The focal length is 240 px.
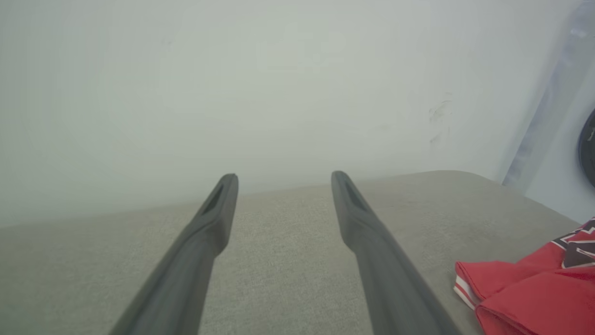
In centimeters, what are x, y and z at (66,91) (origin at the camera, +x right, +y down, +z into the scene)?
(-42.8, -14.0, 41.5)

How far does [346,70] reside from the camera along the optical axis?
572 millimetres

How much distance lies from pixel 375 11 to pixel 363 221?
24.33 inches

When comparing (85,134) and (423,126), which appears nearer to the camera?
(85,134)

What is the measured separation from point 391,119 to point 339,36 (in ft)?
0.917

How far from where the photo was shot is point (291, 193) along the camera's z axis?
17.55 inches

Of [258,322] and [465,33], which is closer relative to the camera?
[258,322]

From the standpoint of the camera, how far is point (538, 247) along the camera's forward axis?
1.109ft

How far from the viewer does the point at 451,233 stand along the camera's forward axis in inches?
13.85

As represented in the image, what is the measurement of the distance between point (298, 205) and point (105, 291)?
0.879ft

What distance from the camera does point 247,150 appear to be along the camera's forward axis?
22.65 inches

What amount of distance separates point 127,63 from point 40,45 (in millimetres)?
137

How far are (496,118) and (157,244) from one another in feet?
3.535

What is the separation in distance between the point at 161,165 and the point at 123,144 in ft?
0.281

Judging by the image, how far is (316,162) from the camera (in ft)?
2.157

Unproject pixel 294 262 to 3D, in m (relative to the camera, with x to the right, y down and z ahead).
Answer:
(-0.004, 0.114, 0.287)

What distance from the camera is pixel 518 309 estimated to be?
216 millimetres

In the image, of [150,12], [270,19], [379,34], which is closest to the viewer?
[150,12]

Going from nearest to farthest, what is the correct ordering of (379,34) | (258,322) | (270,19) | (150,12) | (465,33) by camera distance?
(258,322) < (150,12) < (270,19) < (379,34) < (465,33)

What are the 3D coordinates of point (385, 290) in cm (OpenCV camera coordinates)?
(2.3, 3.2, 6.1)

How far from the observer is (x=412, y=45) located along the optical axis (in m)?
0.601

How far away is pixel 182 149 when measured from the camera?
52.5cm

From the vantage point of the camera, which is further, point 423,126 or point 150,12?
point 423,126
